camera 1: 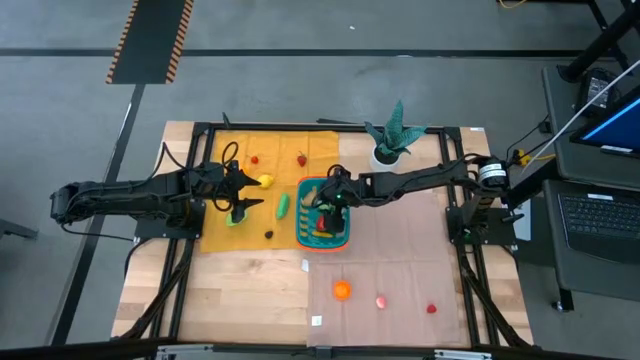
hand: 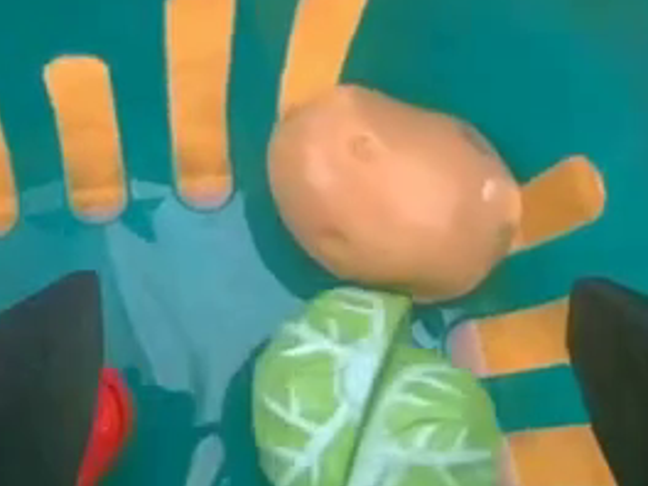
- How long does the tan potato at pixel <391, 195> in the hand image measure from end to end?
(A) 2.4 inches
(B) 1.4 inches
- (A)
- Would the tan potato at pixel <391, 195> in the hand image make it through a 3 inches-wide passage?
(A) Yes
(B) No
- (A)
